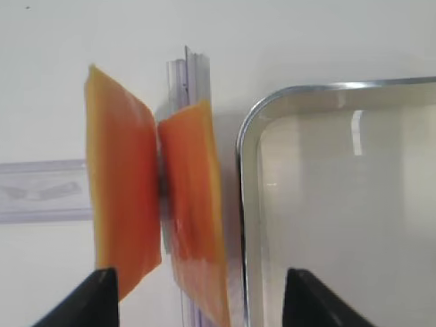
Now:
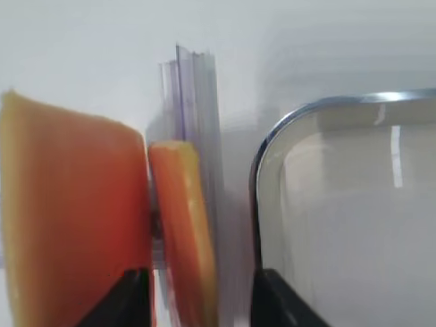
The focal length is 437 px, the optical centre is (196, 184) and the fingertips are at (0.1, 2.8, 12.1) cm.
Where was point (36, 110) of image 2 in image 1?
[107, 81]
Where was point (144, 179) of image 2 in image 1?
[154, 149]
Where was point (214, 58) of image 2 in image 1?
[209, 60]
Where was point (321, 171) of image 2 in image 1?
[292, 145]
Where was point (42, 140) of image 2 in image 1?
[109, 105]
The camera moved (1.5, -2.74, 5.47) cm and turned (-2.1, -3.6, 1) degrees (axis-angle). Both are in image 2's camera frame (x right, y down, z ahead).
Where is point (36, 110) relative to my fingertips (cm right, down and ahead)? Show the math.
Match in image 1: (107, 81)
Lens distortion: small
Corrected for the turn = (107, 81) rotated by (2.1, 3.6, -1) degrees = (133, 66)
Parallax in x = 133 - 36 = 97 px
Pixels from centre = 133 - 196 = -63 px
Depth = (focal length × move right - pixels from centre × move ahead) / parallax = (437 × 1.5 - (-63) × 5.47) / 97 = (655.5 - (-344.61)) / 97 = 1000.11 / 97 = 10.3 cm
Right of the camera = (x - centre x) × depth / focal length = (36 - 196) × 10.3 / 437 = -3.8 cm
Down from the camera = (y - centre y) × depth / focal length = (110 - 184) × 10.3 / 437 = -1.7 cm
From the fingertips = (right, down, depth) - fingertips = (-3.8, -1.7, 10.3) - (0.1, 2.8, 12.1) = (-3.9, -4.5, -1.8) cm
If I closed now, would that point be between the fingertips? no
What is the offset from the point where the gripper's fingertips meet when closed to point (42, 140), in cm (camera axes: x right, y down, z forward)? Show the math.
Match in image 1: (109, 105)
Lens distortion: small
Corrected for the turn = (109, 105) rotated by (2.1, 3.6, -1) degrees = (135, 91)
Parallax in x = 135 - 42 = 93 px
Pixels from centre = 135 - 196 = -61 px
Depth = (focal length × move right - pixels from centre × move ahead) / parallax = (437 × 1.5 - (-61) × 5.47) / 93 = (655.5 - (-333.67)) / 93 = 989.17 / 93 = 10.6 cm
Right of the camera = (x - centre x) × depth / focal length = (42 - 196) × 10.6 / 437 = -3.7 cm
Down from the camera = (y - centre y) × depth / focal length = (140 - 184) × 10.6 / 437 = -1.1 cm
From the fingertips = (right, down, depth) - fingertips = (-3.7, -1.1, 10.6) - (0.1, 2.8, 12.1) = (-3.8, -3.9, -1.5) cm
If I closed now, would that point be between the fingertips? no
